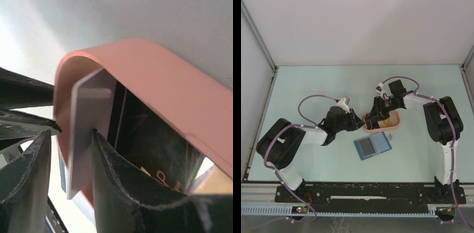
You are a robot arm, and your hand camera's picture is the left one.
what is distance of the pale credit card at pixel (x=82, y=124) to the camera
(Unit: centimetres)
~13.8 cm
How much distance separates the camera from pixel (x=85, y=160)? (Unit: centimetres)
~15.8 cm
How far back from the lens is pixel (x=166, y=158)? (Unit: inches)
~5.9 in
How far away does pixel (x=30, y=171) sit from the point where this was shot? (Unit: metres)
~0.087 m
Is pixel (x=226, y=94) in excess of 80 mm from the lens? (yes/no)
yes
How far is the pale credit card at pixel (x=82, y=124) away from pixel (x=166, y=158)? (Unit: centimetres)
~4.9 cm
